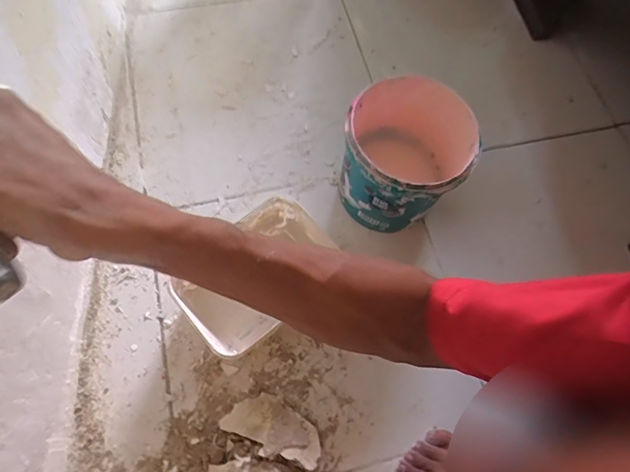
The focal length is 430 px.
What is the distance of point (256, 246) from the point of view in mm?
260

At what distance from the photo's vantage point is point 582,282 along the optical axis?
0.271 m

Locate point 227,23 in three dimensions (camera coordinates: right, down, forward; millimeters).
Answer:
(-158, -384, 779)

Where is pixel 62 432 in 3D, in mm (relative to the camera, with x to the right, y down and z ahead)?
(-294, 229, 504)

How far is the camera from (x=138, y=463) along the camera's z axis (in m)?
0.517

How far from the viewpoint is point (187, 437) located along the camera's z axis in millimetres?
520

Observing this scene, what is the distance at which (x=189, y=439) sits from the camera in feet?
1.703

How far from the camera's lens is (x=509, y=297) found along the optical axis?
276 millimetres

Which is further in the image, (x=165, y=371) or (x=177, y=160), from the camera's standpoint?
(x=177, y=160)

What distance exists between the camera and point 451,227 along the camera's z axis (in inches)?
25.75

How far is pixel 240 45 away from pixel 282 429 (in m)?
0.629

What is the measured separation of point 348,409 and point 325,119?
17.40 inches

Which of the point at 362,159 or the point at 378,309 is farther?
the point at 362,159

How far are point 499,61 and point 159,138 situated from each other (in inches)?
26.17

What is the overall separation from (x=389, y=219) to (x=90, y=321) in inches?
16.71

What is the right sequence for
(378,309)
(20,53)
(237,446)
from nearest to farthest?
(378,309) < (20,53) < (237,446)

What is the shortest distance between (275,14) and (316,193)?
366mm

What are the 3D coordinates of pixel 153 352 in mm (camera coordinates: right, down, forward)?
(-211, 152, 565)

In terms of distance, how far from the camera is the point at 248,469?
508mm

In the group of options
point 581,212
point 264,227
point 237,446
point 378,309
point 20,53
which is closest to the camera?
point 378,309

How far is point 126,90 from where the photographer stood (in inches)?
28.07

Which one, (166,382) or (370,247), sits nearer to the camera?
(166,382)

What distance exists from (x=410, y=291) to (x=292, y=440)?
1.023 feet
